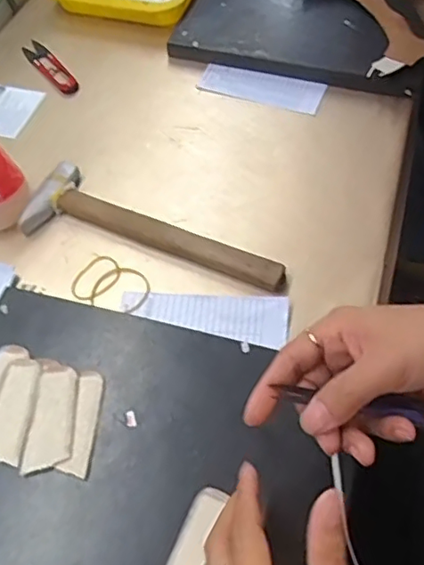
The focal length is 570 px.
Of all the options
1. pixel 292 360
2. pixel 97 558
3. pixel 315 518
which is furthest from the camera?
pixel 97 558

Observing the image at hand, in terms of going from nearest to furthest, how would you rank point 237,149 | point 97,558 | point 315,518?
1. point 315,518
2. point 97,558
3. point 237,149

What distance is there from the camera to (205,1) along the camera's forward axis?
2.234 feet

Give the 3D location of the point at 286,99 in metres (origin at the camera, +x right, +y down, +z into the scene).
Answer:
(0.083, -0.206, 0.614)

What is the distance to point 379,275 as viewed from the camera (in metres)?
0.513

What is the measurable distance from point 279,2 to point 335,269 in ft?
1.232

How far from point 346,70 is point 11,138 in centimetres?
37.2

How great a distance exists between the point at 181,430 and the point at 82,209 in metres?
0.227

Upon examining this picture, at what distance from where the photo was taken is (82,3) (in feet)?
2.221

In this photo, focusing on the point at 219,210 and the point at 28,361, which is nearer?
the point at 28,361

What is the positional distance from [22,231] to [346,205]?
31.0 cm

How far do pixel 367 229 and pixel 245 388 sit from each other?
7.89 inches

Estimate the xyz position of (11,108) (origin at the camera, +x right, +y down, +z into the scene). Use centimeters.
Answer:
(-22.6, -19.6, 63.4)

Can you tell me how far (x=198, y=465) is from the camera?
423 mm

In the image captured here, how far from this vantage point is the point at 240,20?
0.657 meters

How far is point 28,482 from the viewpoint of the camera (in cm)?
42.8

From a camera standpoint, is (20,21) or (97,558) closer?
(97,558)

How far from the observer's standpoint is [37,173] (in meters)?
0.590

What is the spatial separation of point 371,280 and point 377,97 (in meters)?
0.226

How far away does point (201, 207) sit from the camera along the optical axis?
0.553m

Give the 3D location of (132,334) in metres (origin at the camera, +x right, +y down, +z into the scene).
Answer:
(-0.063, 0.040, 0.474)

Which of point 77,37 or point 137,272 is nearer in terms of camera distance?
point 137,272

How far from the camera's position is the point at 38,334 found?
475mm
